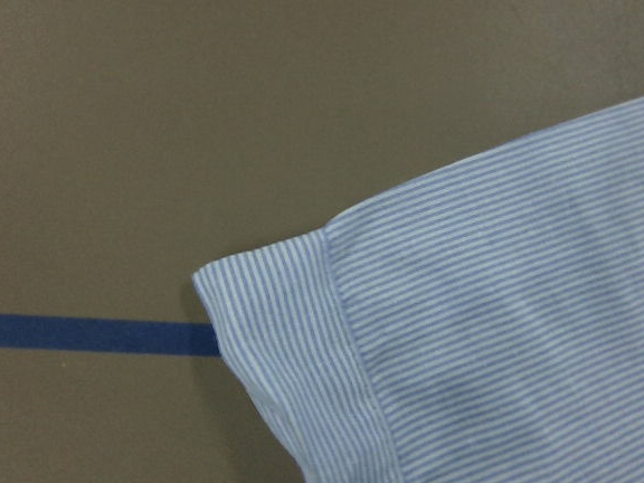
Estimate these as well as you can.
Q: If I'm looking through this camera, how far away is the surface at x=597, y=353?
A: 17.0 cm
Q: Estimate the distance between the camera and the surface at x=442, y=280.
A: 16.8 cm
Q: Give me the range from the camera to the surface at x=384, y=281.
A: 16.6 cm
Q: What is the distance between the camera and the surface at x=264, y=151?
A: 17.2 cm
Q: How far is the surface at x=264, y=151 to the surface at x=592, y=372?
A: 13.0 cm
